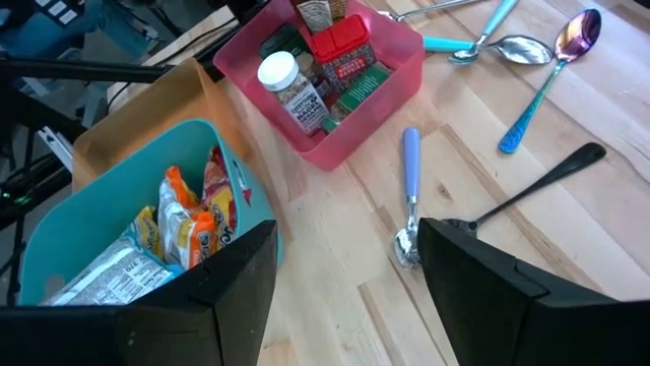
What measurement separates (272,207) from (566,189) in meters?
0.312

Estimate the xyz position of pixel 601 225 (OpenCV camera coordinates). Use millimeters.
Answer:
(242, 38, 283)

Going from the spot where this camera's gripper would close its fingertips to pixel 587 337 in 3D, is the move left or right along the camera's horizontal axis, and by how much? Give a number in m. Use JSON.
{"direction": "right", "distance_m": 0.031}

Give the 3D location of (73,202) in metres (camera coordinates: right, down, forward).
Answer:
(-0.296, 0.026, 0.389)

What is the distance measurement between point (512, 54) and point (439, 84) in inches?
3.23

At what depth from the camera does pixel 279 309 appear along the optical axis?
362mm

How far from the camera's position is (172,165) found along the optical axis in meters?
0.394

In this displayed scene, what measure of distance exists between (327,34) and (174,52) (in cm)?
41.0

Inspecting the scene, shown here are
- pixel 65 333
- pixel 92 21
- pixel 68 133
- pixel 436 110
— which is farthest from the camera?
pixel 92 21

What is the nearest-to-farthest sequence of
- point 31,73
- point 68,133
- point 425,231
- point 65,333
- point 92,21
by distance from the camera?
point 65,333, point 425,231, point 31,73, point 68,133, point 92,21

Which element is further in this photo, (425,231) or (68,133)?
(68,133)

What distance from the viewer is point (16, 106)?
48.0cm

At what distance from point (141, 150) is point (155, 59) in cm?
38.0

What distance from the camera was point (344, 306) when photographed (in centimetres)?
33.8

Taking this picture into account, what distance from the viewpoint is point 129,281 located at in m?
0.331

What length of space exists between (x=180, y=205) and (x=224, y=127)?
17.7 centimetres

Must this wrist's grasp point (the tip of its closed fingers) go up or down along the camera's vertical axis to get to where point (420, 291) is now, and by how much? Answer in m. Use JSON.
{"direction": "down", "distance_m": 0.087}

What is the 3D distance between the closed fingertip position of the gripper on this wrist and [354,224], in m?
0.263

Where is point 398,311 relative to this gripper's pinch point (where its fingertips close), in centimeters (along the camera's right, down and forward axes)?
(6.3, 10.7, 20.8)

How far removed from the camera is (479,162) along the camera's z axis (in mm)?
344

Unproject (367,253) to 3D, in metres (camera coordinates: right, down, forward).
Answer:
(0.047, 0.077, 0.351)

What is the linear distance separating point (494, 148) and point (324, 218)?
19.7 cm

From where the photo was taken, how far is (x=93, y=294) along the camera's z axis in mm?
322

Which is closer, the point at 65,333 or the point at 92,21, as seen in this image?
the point at 65,333

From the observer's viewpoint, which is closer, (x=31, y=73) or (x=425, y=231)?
(x=425, y=231)

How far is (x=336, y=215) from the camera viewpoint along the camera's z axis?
38.2 centimetres

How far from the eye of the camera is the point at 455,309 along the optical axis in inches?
3.62
